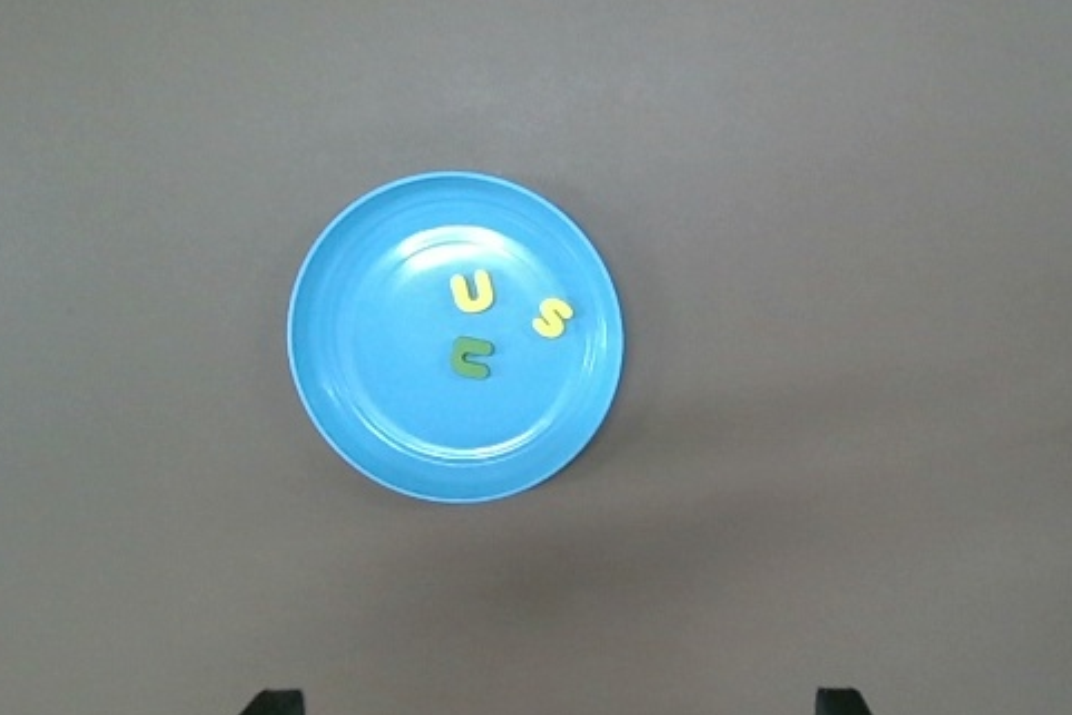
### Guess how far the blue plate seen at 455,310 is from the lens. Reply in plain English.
Along the camera's viewing axis, the blue plate seen at 455,310 is 525mm out.

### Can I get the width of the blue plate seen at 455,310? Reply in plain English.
The blue plate seen at 455,310 is roughly 197mm across.

